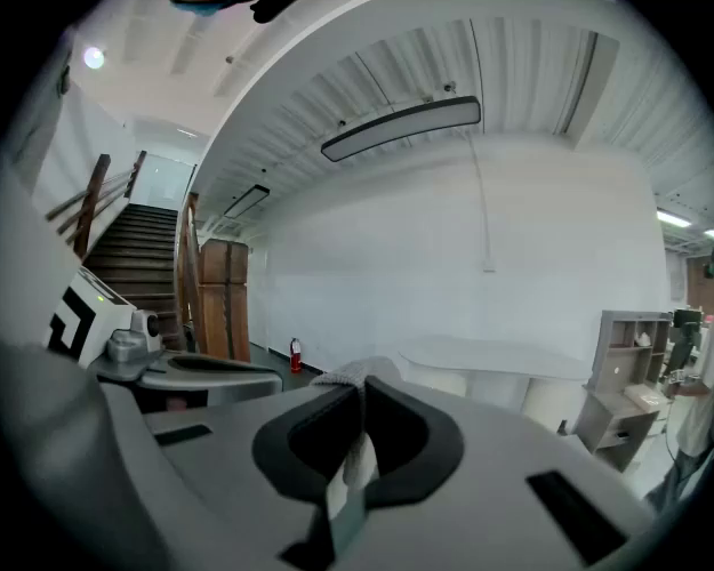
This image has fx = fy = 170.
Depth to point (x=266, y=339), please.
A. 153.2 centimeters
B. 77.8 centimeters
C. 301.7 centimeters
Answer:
C.
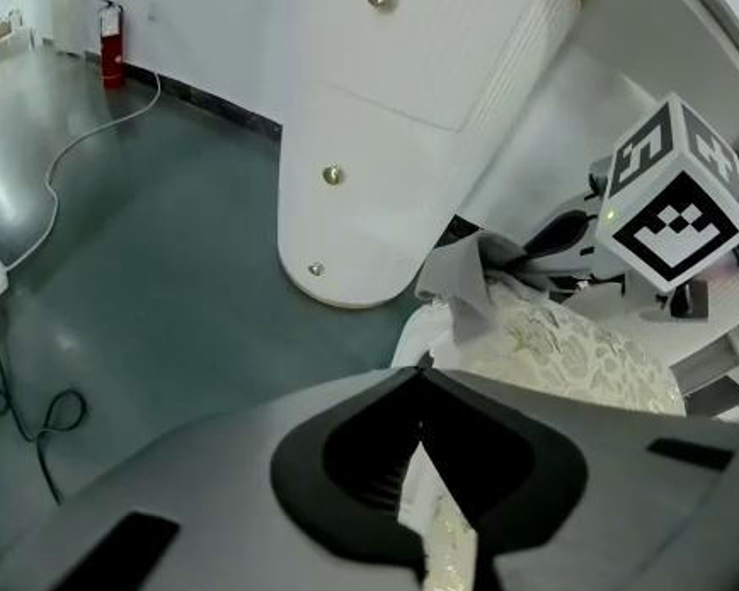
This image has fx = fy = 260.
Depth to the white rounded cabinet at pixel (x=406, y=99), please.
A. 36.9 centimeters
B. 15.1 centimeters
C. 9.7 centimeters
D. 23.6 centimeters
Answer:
D.
